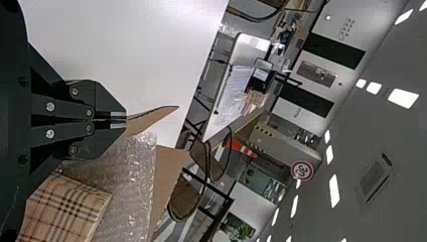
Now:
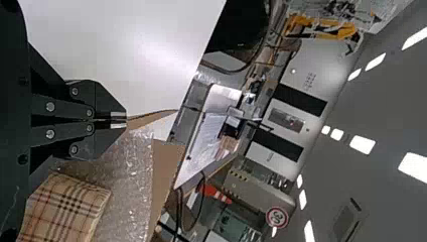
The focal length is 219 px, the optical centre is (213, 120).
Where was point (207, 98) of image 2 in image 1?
[234, 49]
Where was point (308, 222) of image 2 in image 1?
[334, 175]
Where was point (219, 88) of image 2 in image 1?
[246, 37]
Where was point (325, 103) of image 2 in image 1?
[363, 53]
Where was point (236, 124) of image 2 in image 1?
[264, 77]
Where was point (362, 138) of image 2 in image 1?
[403, 91]
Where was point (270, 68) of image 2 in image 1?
[301, 14]
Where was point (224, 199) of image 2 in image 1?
[249, 153]
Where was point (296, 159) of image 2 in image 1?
[325, 115]
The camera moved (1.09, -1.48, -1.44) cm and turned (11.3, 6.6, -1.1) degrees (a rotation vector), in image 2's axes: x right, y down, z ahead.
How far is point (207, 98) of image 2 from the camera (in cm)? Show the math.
Same point in image 1: (234, 49)
Lens distortion: small
Corrected for the turn = (234, 49) rotated by (-11.3, -6.6, 1.1) degrees = (209, 95)
Parallax in y = 95 - 98 = -3 px, too small to triangulate
Depth ~ 104.4 cm
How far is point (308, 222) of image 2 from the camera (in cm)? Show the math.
Same point in image 1: (334, 175)
Lens distortion: small
Corrected for the turn = (334, 175) rotated by (-11.3, -6.6, 1.1) degrees = (309, 222)
Parallax in x = 309 - 308 = 1 px, too small to triangulate
Depth ~ 547.4 cm
